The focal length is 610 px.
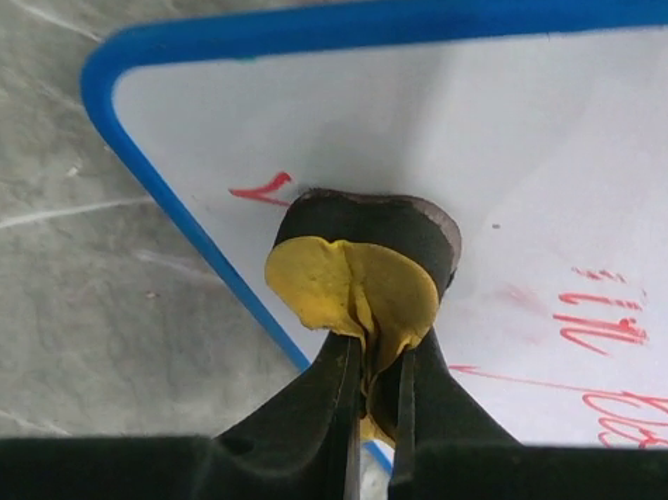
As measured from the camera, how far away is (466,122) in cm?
10.7

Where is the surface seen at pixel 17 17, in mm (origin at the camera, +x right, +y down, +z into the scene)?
(-68, -51, 143)

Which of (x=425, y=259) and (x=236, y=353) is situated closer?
(x=425, y=259)

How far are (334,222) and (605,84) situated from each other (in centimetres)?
5.3

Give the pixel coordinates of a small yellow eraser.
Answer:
(357, 285)

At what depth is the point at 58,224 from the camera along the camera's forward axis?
0.169 metres

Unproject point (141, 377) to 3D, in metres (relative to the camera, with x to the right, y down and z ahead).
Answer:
(-0.061, 0.041, 0.205)

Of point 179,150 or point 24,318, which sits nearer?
point 179,150

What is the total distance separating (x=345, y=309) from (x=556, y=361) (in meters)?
0.072

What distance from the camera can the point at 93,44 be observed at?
15.2 cm

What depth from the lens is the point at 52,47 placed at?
148 mm

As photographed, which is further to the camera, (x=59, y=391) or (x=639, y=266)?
(x=59, y=391)

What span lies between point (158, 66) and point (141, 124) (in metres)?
0.016

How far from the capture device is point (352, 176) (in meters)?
0.123

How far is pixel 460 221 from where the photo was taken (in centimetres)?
12.4

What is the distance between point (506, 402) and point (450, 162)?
9.7 centimetres

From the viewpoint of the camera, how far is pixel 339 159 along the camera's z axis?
121 mm

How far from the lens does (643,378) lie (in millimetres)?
153
